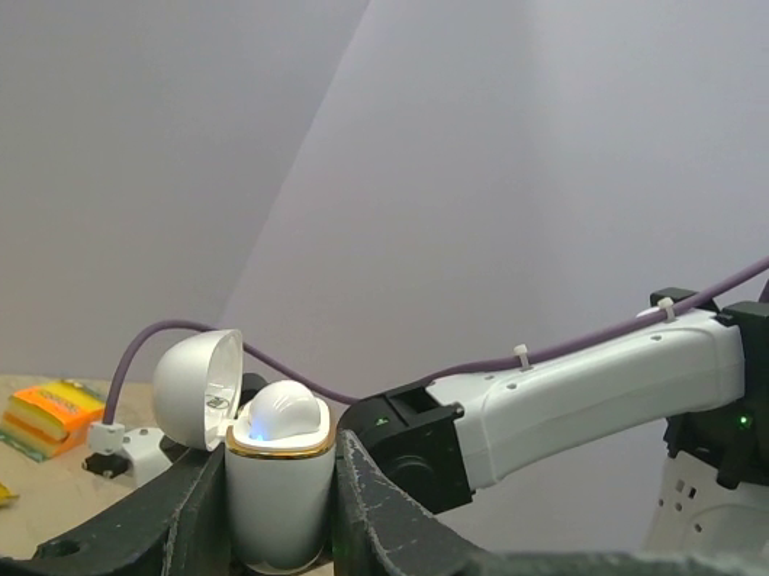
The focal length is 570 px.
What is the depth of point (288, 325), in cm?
97.2
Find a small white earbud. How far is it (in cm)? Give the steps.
Position in the image: (283, 409)
Opposite edges: (250, 410), (319, 410)
Apparent span = 319 - 250 = 69 px
Physical span ~ 1.4 cm
Distance from the camera = focal length * physical span / apparent span = 570 * 1.4 / 69 = 11.6 cm
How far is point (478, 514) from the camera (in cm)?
78.3
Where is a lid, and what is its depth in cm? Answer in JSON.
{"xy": [199, 373], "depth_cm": 11.0}
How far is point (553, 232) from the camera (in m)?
0.761
